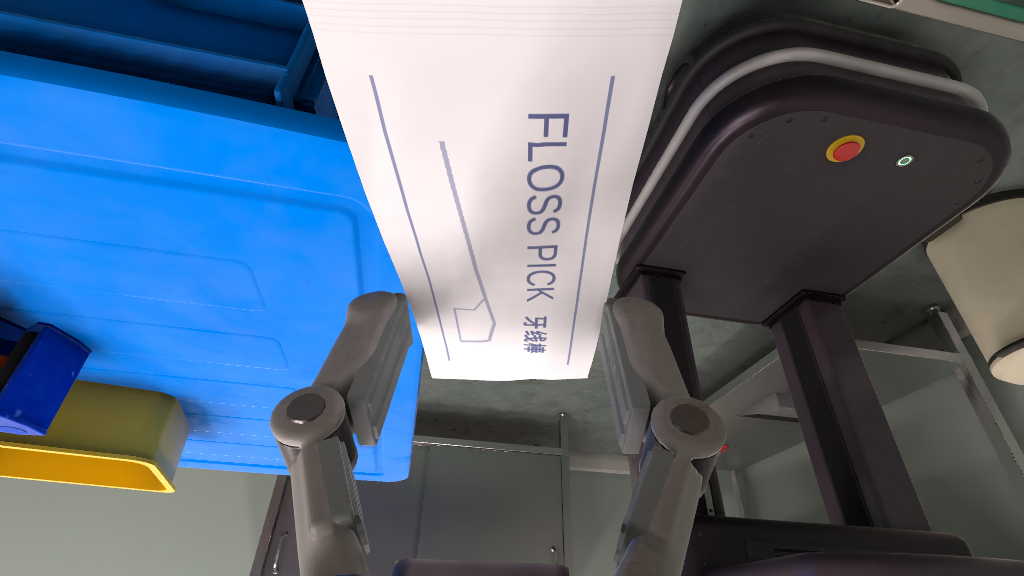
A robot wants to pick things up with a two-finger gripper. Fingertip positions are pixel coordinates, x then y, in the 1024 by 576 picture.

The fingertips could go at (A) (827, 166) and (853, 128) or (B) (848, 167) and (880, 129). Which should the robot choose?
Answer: A

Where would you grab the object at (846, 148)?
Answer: [[823, 160], [868, 138]]

